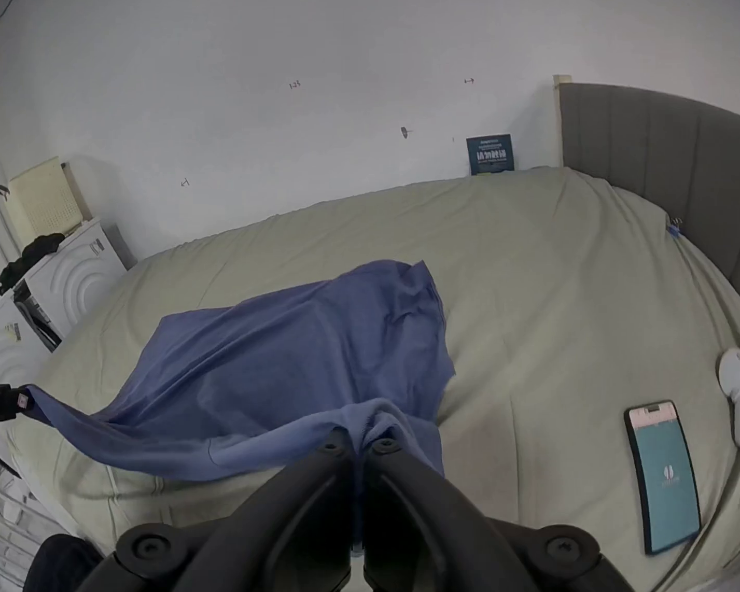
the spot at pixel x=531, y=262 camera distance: 0.460m
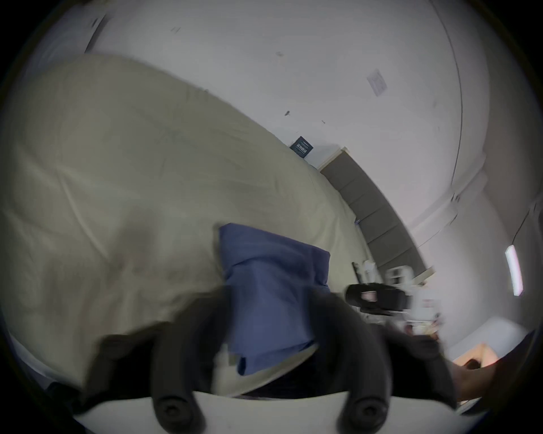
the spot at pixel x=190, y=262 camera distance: 0.166m
